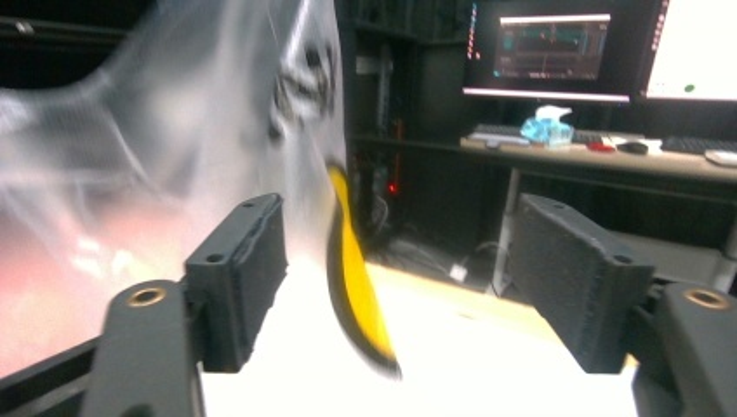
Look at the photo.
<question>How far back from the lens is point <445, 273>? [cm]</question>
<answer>Roughly 186.9 centimeters from the viewpoint.</answer>
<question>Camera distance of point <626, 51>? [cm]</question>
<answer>125.1 centimeters from the camera.</answer>
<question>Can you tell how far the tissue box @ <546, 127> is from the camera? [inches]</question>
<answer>Maybe 47.4 inches.</answer>
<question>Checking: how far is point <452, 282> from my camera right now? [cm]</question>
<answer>I'd estimate 181.0 centimeters.</answer>
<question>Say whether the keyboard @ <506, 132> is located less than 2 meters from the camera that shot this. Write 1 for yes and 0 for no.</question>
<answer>1</answer>
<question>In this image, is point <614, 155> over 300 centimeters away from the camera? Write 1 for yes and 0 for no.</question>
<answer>0</answer>
